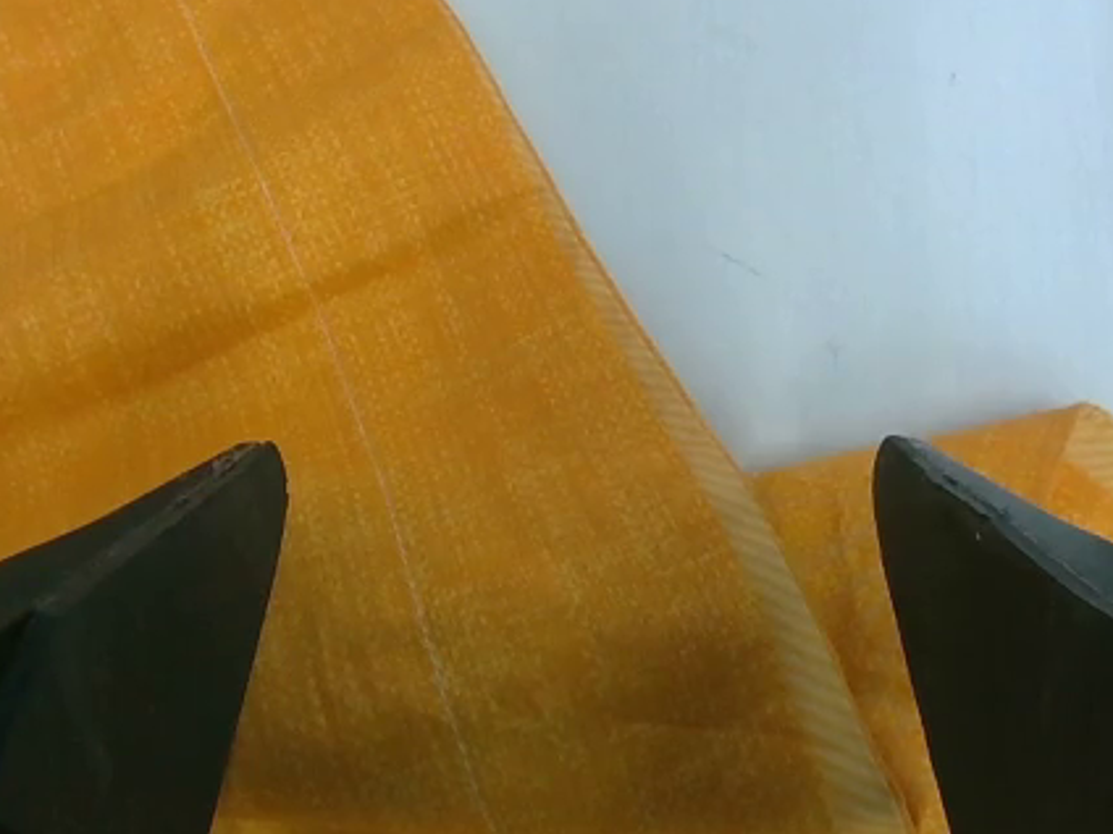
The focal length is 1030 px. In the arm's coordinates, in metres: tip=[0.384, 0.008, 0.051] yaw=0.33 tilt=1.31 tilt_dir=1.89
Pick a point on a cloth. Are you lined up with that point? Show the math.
Cloth: pixel (124, 171)
Spot straight below the gripper: (571, 520)
Error right in the image ≈ -0.088 m
Error up in the image ≈ 0.069 m
Image right, in the arm's axes = (cos(yaw), sin(yaw)) = (cos(0.33), sin(0.33)) = (0.946, 0.324)
Image up, in the arm's axes = (-sin(yaw), cos(yaw)) = (-0.324, 0.946)
Move = error right × image right + error up × image up = -0.088 × (0.946, 0.324) + 0.069 × (-0.324, 0.946) = (-0.106, 0.037) m
New position = tip + move = (0.384, 0.008) + (-0.106, 0.037) = (0.278, 0.045) m
Length of the move = √((-0.106)² + 0.037²) = 0.112 m
Lined up (within 0.02 m)? 0.112 ≥ 0.02, so no
